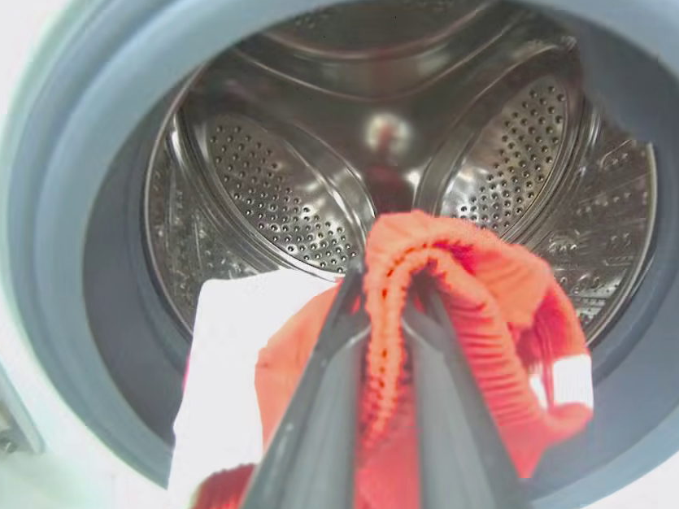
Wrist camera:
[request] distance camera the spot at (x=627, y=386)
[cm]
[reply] roughly 23.0 cm
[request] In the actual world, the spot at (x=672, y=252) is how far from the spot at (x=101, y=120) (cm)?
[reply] roughly 27.4 cm
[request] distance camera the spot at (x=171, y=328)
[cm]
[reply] roughly 26.1 cm
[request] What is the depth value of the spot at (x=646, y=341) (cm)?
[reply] roughly 22.5 cm
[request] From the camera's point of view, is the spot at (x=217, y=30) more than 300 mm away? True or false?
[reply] false
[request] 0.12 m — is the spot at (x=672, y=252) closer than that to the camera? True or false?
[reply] false
